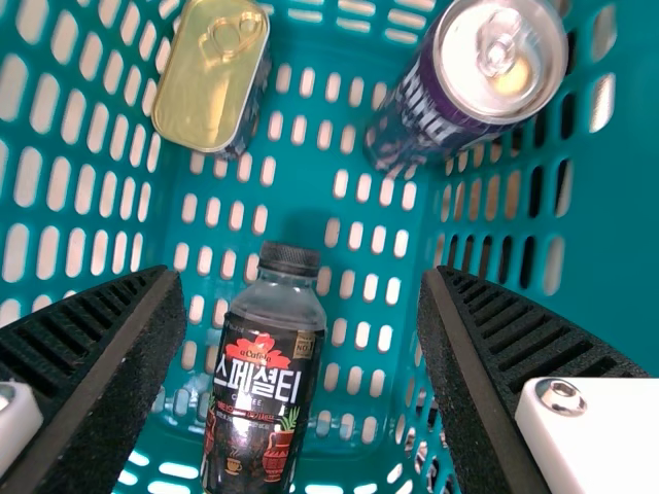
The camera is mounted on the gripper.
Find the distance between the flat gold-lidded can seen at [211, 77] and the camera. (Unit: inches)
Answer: 10in
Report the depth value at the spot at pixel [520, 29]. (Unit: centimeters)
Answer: 15cm
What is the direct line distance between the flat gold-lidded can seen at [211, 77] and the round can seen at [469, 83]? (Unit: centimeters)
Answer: 16cm
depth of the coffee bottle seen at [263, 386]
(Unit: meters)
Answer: 0.23m
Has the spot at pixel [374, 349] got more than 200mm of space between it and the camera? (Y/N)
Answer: Y
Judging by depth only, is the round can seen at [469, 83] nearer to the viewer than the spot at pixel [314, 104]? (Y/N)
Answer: Y
